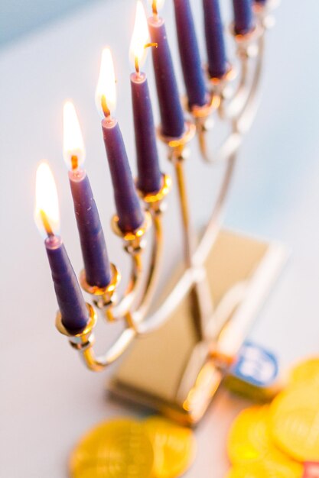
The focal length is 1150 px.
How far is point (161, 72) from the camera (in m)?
0.485
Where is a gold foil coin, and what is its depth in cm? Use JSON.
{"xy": [252, 437], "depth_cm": 56.4}
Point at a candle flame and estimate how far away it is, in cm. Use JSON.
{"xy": [46, 201], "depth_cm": 43.4}
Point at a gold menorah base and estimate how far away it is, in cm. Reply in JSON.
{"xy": [178, 343], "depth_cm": 60.7}
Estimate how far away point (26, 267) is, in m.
0.646
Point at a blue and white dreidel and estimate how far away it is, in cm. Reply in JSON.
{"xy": [253, 373], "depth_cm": 58.2}
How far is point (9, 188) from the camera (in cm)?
68.5
